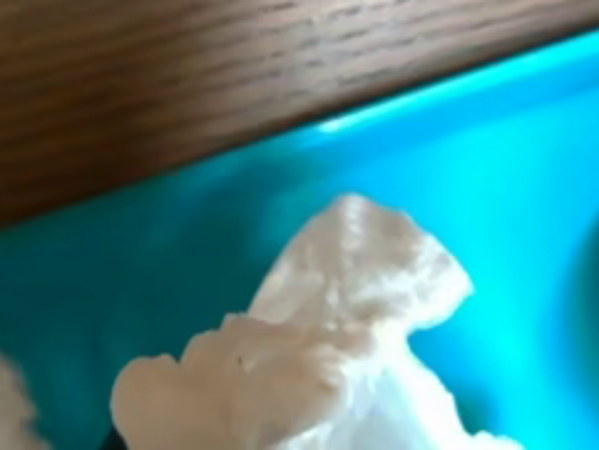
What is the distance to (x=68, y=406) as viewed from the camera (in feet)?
0.592

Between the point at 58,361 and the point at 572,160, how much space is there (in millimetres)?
118

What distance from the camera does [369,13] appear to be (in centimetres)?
16.7

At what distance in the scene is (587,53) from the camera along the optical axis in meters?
0.166

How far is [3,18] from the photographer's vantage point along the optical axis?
0.160 meters

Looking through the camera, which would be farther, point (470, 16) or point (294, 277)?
point (470, 16)

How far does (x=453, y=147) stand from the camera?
0.568 feet

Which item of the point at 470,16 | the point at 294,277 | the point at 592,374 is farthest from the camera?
the point at 592,374

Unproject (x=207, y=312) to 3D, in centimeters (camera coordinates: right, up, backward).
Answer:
(-2.1, -1.9, -17.8)

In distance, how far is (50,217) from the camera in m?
0.167

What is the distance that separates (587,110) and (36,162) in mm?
116

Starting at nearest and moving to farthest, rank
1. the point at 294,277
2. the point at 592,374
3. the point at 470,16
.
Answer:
the point at 294,277 < the point at 470,16 < the point at 592,374

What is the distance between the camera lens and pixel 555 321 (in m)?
0.186

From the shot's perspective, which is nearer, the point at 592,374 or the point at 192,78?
the point at 192,78

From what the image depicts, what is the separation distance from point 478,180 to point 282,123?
0.043m

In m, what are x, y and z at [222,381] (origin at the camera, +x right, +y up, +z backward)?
(-0.009, -0.018, -0.095)

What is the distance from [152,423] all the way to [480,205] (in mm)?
111

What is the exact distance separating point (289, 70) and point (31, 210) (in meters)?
0.064

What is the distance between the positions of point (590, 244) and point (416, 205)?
0.125ft

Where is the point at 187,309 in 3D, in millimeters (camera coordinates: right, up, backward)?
(-25, -18, -178)

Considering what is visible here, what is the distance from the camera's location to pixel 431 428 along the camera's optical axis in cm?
16.6

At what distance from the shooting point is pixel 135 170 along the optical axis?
17.1 cm

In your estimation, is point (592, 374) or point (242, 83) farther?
point (592, 374)
